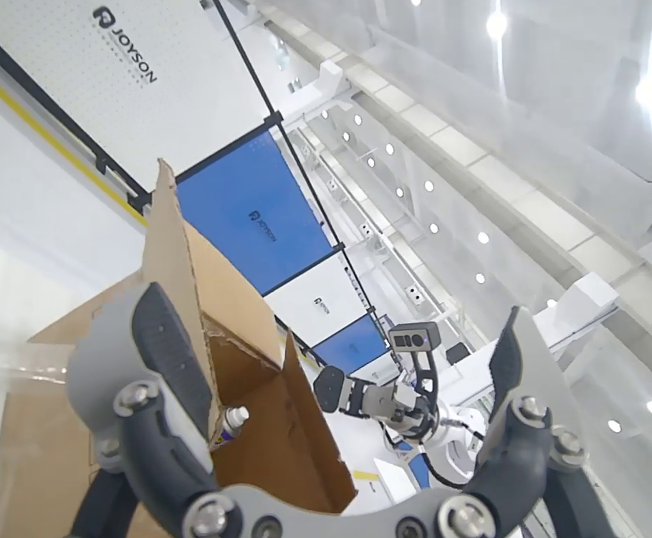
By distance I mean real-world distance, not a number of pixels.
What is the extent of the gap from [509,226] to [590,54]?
3097 mm

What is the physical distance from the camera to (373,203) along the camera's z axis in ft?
30.76

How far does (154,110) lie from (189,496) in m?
2.46

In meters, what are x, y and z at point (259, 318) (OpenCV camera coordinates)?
(-0.107, 0.080, 0.559)

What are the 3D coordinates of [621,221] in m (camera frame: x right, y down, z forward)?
(4.875, -0.814, 5.354)

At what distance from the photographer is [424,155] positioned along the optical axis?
806.0 cm

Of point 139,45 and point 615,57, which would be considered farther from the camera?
point 615,57

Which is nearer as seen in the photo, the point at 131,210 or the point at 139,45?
the point at 139,45

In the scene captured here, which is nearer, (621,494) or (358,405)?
(358,405)

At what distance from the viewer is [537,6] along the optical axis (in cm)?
478.0

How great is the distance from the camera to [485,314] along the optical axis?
7.71 metres

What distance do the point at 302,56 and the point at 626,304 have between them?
384.67 inches

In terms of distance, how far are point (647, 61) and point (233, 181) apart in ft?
17.07

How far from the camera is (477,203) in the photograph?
717.4cm

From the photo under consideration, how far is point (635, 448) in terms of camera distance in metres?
6.00

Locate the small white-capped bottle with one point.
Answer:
[233,418]

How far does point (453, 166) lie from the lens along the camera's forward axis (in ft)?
25.11

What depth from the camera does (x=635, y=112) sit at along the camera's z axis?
4.35 meters
